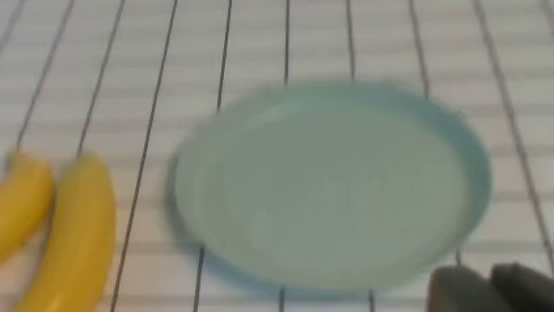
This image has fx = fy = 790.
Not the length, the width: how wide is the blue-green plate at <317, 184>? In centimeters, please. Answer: 18.4 centimetres.
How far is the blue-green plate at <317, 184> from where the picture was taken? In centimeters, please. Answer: 49.5 centimetres.
